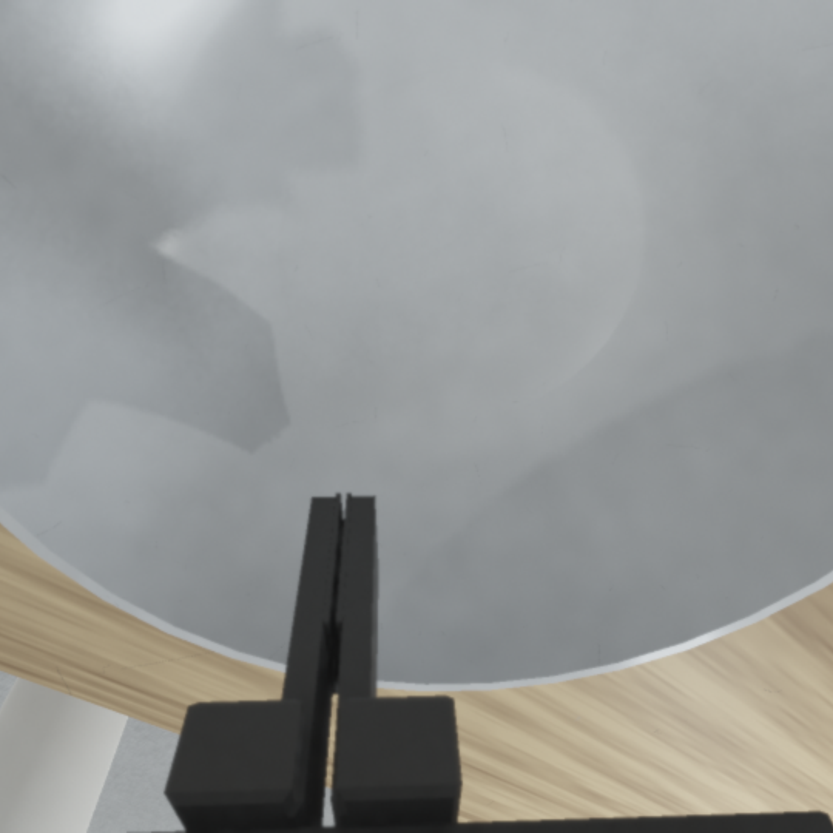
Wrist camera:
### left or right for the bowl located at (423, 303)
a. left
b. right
b. right

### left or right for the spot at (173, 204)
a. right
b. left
b. left

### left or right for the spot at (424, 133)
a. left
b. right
b. right

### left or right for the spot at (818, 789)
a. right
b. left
a. right

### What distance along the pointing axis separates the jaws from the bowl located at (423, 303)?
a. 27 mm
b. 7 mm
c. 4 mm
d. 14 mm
a. 27 mm

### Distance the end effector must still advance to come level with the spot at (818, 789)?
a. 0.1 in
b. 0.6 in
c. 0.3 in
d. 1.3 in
d. 1.3 in

